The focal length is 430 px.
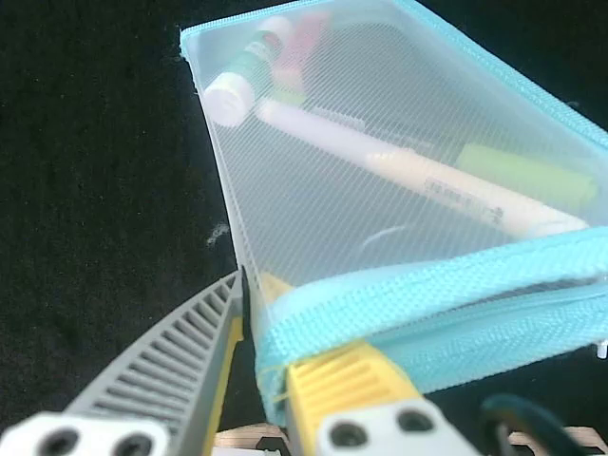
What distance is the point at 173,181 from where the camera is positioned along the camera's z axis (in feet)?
0.869

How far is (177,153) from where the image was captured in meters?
0.262

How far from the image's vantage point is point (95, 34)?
25.3 centimetres

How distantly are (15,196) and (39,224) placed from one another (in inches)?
0.85

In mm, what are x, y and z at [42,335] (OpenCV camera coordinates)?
(-159, 72, 274)

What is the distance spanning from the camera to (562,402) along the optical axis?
11.72 inches

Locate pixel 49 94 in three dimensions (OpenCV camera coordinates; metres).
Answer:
(-0.144, -0.075, 0.256)

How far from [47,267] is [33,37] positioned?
5.37 inches

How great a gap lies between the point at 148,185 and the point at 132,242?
37 mm

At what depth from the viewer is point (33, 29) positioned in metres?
0.250

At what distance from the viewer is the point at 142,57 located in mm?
255

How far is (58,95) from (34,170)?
0.047 meters

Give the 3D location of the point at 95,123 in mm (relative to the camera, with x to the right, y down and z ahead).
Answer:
(-118, -59, 259)

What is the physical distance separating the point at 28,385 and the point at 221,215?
16.7 centimetres

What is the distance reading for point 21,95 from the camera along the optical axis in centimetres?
25.5

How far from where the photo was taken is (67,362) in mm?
277

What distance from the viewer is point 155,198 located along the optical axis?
26.6 cm

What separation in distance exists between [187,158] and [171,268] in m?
0.070
